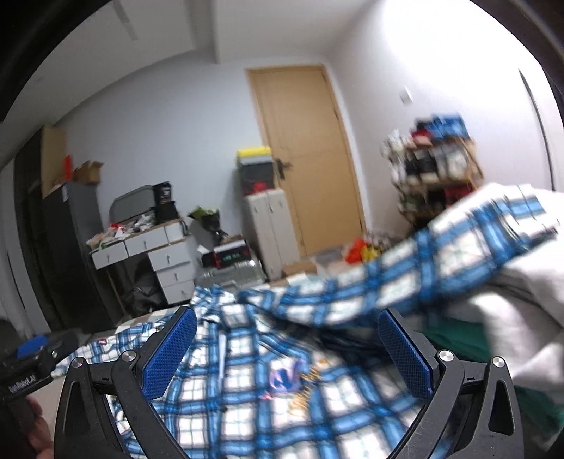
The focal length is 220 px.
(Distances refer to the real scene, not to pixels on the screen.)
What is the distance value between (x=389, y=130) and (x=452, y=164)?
893 millimetres

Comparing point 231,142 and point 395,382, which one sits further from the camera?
point 231,142

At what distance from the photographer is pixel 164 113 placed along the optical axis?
5.253 feet

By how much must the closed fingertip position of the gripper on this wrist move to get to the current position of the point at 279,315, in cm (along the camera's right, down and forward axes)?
(-2.2, 11.1, 31.3)

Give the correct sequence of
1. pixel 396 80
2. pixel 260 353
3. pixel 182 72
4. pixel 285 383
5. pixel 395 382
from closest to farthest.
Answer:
pixel 395 382, pixel 285 383, pixel 260 353, pixel 396 80, pixel 182 72

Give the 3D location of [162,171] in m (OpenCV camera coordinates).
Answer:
(-1.201, -0.703, 1.732)

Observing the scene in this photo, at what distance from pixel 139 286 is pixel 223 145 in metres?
1.504

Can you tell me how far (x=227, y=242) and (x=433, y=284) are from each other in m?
1.737

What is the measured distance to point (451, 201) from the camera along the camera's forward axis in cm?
96.3

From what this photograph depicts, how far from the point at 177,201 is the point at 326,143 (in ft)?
5.271

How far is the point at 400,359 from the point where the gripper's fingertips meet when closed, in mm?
72

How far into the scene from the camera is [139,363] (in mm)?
63

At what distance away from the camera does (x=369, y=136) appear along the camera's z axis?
1.842m

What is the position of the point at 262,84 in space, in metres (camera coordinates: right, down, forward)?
(-0.275, -1.666, 1.794)

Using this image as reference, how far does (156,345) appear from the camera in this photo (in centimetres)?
7.7

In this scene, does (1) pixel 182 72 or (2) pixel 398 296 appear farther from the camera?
(1) pixel 182 72

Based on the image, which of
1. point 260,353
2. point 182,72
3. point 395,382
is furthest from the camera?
point 182,72

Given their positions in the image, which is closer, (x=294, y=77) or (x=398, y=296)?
(x=398, y=296)

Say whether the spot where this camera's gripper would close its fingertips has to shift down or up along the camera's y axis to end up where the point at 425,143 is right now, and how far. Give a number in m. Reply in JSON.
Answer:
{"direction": "up", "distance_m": 0.621}

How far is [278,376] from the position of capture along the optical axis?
320mm

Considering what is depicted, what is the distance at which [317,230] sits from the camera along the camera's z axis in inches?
88.37

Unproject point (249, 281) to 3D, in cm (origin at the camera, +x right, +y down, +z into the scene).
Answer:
(-26.2, 23.9, 141.4)

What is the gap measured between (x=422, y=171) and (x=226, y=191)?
163.4 cm

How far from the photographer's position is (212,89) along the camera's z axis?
5.503ft

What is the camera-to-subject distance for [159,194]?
1436 millimetres

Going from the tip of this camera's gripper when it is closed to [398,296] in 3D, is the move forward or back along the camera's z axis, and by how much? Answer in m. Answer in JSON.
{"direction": "forward", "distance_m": 0.122}

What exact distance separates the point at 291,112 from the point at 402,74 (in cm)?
119.3
